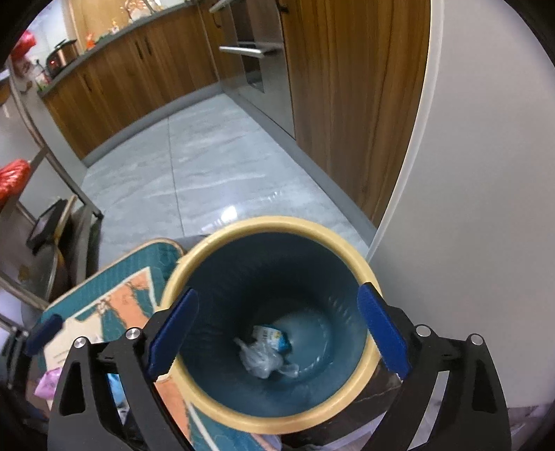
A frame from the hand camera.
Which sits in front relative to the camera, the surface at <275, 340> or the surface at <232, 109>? surface at <275, 340>
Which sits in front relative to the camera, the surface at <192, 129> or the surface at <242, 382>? surface at <242, 382>
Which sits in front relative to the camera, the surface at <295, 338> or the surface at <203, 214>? surface at <295, 338>
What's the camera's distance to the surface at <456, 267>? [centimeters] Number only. 14.0
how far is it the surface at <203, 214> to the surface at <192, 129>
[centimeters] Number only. 67.2
